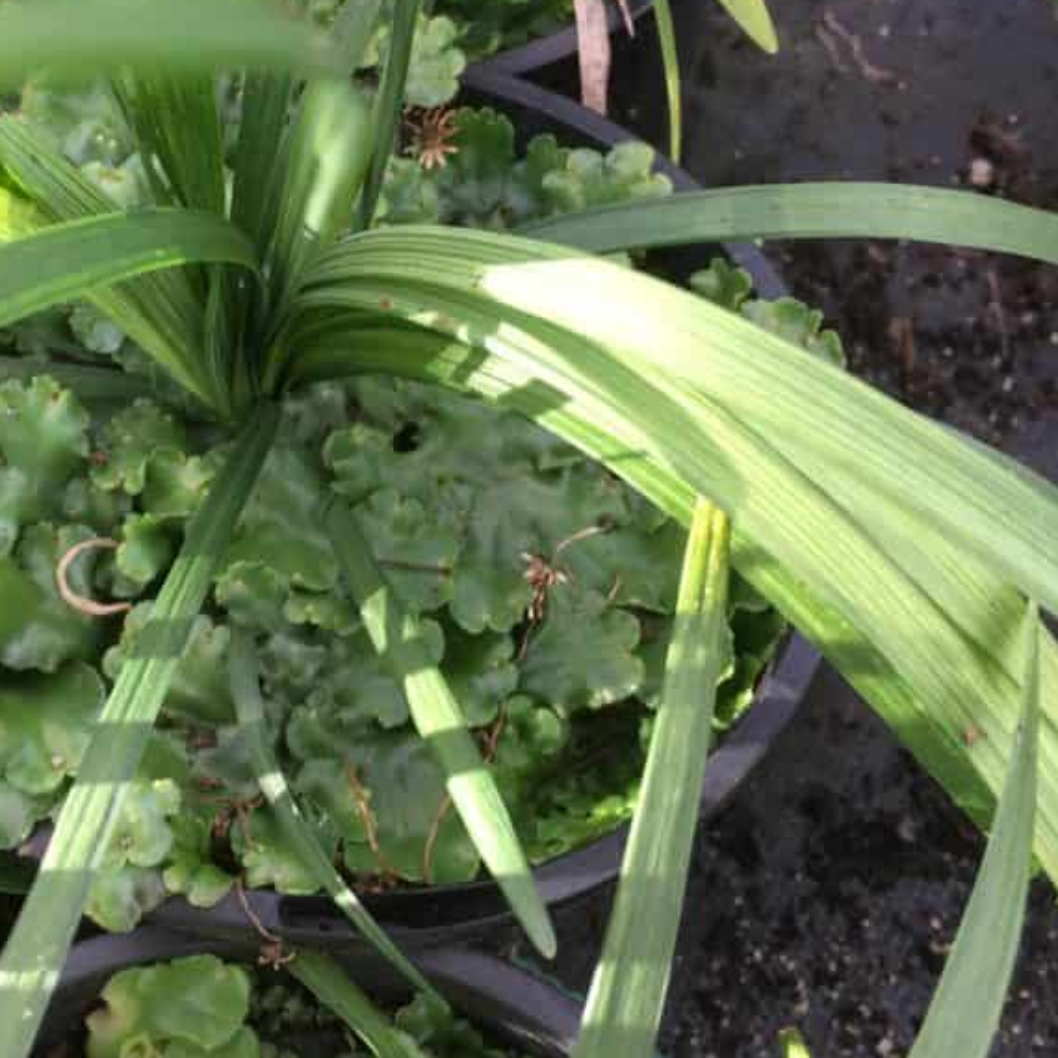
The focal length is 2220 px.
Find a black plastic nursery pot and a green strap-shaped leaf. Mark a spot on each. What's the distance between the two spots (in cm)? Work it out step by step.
Black plastic nursery pot: pixel (606, 851), depth: about 40.7 cm
Green strap-shaped leaf: pixel (633, 934), depth: about 30.9 cm
Offset in the image plane: about 1.2 cm
Depth offset = 40.7 - 30.9 = 9.8 cm
Distance = sqrt(offset in the image plane^2 + depth offset^2) = sqrt(1.2^2 + 9.8^2) = 9.9 cm
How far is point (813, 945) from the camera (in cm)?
54.4
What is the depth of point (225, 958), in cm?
43.2
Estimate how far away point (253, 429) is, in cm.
42.2
